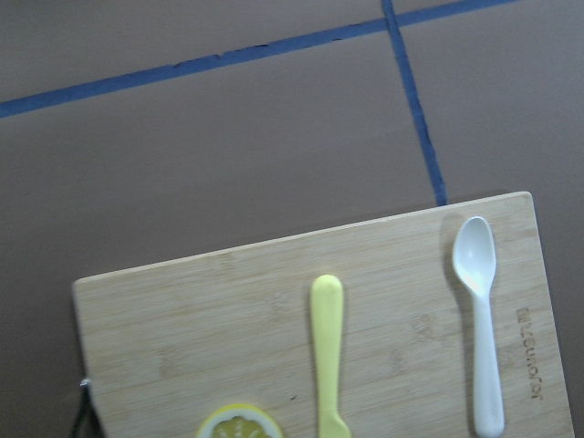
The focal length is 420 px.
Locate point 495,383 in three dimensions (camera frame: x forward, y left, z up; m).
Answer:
(0.302, -0.145, -0.116)

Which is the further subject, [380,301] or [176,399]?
[380,301]

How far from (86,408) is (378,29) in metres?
0.34

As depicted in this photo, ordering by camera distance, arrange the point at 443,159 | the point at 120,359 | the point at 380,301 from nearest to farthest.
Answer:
1. the point at 120,359
2. the point at 380,301
3. the point at 443,159

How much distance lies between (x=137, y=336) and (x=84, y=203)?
97 mm

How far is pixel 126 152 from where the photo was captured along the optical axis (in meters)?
0.29

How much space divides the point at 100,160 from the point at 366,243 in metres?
0.19

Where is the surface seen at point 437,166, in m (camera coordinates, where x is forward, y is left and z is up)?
(0.328, -0.112, 0.042)

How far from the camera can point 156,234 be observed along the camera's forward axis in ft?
0.97

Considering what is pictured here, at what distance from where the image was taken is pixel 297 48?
31.6 centimetres

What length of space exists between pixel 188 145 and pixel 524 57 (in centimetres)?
27.7

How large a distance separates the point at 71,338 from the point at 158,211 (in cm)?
10.2

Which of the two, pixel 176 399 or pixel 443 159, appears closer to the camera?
pixel 176 399

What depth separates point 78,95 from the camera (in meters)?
0.29

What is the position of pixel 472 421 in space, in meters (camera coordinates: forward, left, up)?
(0.310, -0.131, -0.146)

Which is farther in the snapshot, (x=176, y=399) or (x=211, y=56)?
(x=211, y=56)

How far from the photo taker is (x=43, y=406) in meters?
0.28

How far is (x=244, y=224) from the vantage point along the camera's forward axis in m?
0.30

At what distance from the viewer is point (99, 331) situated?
0.897 feet

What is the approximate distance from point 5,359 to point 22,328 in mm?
22

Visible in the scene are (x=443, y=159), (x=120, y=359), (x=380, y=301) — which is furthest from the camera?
(x=443, y=159)

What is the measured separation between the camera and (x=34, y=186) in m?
0.28

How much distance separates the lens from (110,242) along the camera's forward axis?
290 mm
